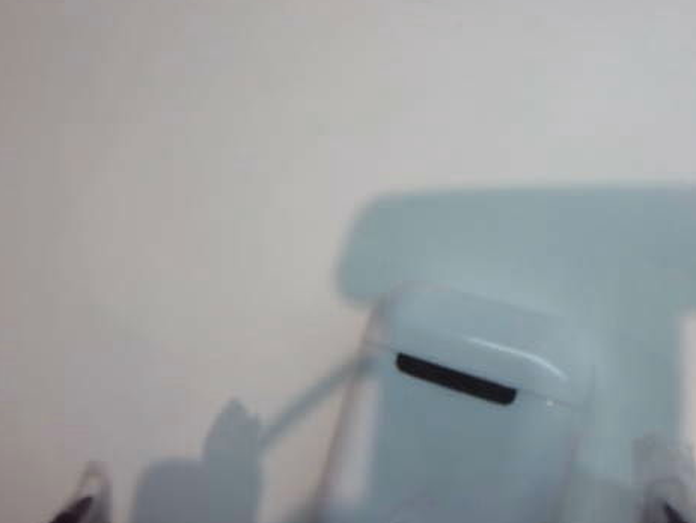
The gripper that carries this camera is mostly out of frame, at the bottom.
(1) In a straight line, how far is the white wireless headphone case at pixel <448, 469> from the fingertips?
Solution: 1.1 inches
